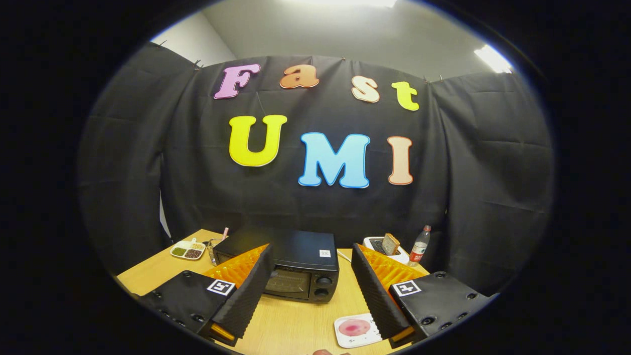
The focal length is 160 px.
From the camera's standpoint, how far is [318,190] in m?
0.776

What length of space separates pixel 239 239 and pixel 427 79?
5.132 feet

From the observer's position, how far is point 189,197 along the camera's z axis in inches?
29.10

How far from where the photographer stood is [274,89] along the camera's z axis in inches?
30.51

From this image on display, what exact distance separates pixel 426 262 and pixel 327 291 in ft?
3.048

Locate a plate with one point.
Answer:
(355, 330)

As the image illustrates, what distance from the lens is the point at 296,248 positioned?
405 millimetres

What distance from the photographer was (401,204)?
0.791 meters

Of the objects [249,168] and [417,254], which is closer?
[417,254]

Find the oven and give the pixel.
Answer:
(287, 271)

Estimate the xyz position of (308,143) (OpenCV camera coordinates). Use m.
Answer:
(-0.036, -0.190, 0.775)

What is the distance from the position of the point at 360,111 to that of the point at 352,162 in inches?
13.37

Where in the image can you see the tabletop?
(293,325)

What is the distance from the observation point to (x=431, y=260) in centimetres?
74.8

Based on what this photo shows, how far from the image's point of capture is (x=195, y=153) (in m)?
0.743

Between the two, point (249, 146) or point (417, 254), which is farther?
point (249, 146)

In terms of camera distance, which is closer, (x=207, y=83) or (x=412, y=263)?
(x=412, y=263)

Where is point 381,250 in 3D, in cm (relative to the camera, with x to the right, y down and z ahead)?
(21.6, 27.7, 44.7)

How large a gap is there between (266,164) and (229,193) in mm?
267

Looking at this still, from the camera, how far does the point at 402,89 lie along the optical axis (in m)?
0.788
